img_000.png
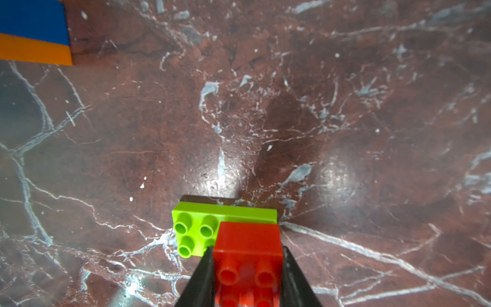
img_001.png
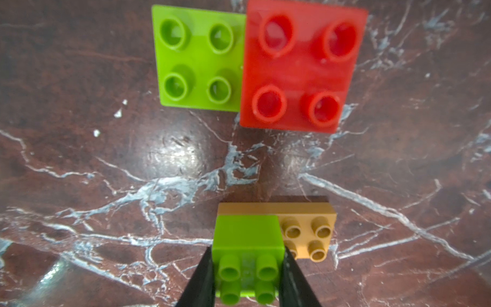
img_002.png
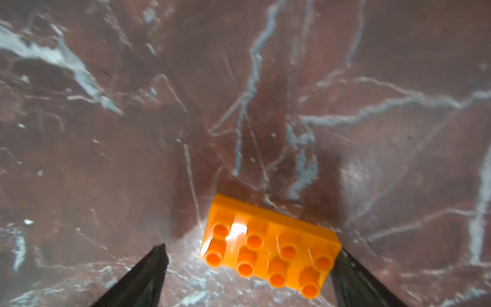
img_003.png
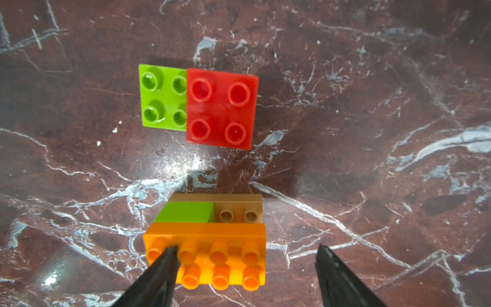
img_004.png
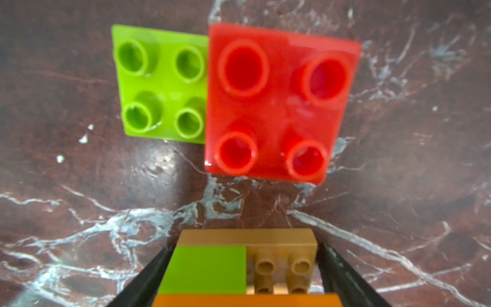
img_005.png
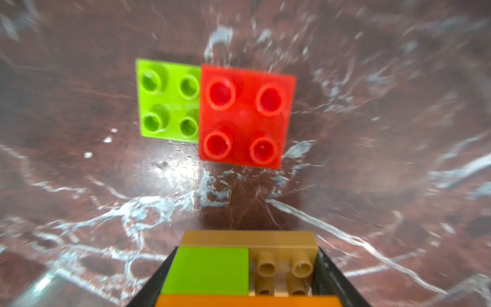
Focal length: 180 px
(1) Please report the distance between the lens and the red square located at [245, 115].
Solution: Approximately 6.3 centimetres.
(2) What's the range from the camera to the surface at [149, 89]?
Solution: Approximately 7.7 centimetres.
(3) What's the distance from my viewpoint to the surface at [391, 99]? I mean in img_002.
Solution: Approximately 7.5 centimetres.
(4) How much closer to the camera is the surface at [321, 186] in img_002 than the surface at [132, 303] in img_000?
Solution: 7.8 centimetres.
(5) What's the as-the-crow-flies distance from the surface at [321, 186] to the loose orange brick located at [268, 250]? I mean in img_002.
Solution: Approximately 3.8 centimetres.
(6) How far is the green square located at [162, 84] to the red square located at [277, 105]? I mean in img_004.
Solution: Approximately 3.8 centimetres.
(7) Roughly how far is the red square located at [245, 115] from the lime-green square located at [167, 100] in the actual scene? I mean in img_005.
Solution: Approximately 4.0 centimetres.
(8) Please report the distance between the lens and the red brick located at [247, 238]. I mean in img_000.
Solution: Approximately 8.9 centimetres.
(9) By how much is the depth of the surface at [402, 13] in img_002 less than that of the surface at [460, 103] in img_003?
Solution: 4.0 centimetres.
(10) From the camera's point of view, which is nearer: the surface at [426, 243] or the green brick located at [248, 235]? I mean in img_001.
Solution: The green brick located at [248, 235].
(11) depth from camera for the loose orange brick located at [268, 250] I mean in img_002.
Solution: Approximately 8.6 centimetres.
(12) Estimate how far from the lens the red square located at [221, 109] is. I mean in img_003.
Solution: Approximately 8.2 centimetres.
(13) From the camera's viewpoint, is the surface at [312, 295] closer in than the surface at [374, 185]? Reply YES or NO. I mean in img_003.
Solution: NO.
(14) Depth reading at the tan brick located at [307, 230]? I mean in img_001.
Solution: Approximately 10.1 centimetres.
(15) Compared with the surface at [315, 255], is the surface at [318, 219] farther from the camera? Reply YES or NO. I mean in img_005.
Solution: YES.
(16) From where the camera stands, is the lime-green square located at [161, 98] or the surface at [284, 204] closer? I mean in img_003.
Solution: The lime-green square located at [161, 98].
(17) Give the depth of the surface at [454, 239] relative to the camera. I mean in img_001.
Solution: Approximately 12.0 centimetres.
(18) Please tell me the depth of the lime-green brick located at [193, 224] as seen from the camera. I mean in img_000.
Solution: Approximately 11.1 centimetres.
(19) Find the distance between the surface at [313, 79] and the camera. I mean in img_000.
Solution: Approximately 8.4 centimetres.
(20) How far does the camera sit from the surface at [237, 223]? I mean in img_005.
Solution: Approximately 11.3 centimetres.
